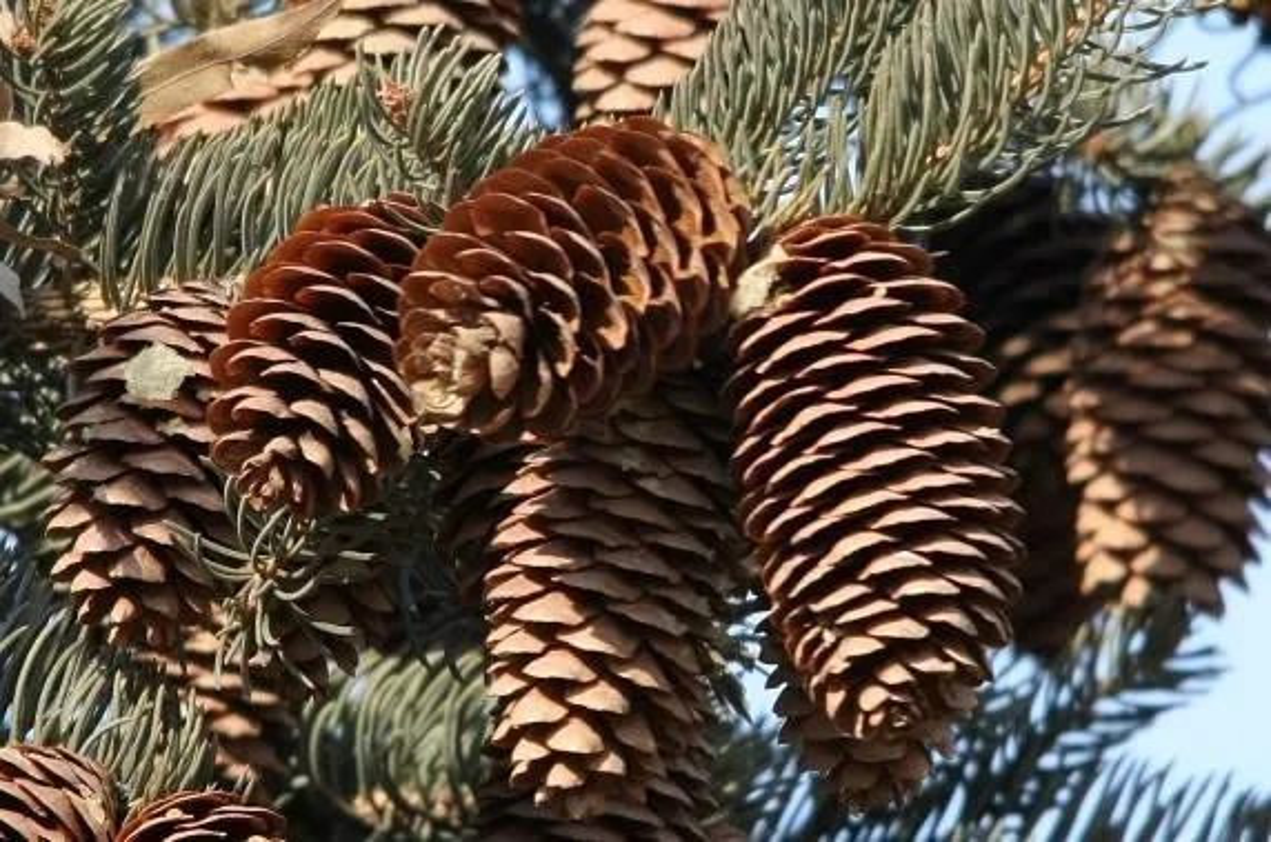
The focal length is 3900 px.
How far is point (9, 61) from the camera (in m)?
0.65
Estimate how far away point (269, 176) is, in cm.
66.0
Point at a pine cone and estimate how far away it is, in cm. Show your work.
Location: (872, 489)
Edges: (841, 218), (907, 787)
Span in the image = √((907 - 841)² + (787 - 218)²) = 573 px
Real span ≈ 8.7 cm
Distance from the camera = focal length × real span / span in the image = 3900 × 8.7 / 573 = 59.2 cm
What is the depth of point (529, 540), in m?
0.60
